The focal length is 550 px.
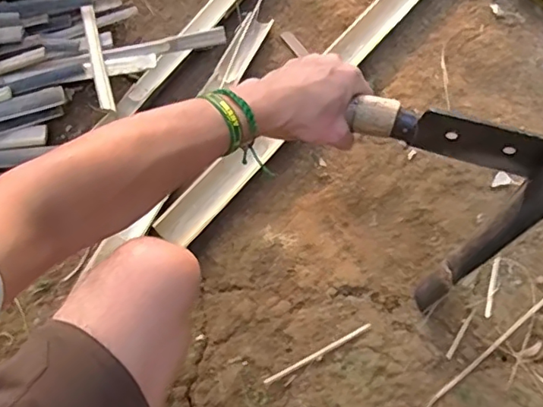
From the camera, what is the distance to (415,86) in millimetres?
1072

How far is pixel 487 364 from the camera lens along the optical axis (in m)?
0.86

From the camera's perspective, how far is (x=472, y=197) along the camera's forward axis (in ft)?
3.17

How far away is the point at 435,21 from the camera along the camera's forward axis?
3.771ft

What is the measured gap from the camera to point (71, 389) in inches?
20.06

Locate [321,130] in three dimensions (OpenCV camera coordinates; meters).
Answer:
(0.044, -0.069, 0.517)

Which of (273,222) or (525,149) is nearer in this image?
(525,149)

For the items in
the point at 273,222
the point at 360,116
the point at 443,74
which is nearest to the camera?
the point at 360,116

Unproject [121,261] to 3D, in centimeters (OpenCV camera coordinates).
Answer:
(-16.4, 6.2, 57.8)

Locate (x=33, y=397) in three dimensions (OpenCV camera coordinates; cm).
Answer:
(-22.4, 18.1, 49.9)

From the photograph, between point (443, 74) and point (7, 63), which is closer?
point (7, 63)

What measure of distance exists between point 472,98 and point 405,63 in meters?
0.14

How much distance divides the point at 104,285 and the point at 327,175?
50.8cm

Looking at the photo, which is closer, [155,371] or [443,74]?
[155,371]

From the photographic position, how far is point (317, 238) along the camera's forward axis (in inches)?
36.24

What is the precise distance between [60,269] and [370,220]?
0.52 metres

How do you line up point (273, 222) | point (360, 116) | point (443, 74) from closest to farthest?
point (360, 116) → point (273, 222) → point (443, 74)

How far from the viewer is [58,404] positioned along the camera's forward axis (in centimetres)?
50.1

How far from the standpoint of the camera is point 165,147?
0.41 metres

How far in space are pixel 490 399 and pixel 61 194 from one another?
0.72 meters

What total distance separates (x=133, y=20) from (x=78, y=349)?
782mm

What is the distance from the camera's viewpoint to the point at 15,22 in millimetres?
981

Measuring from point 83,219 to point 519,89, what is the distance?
0.97 metres
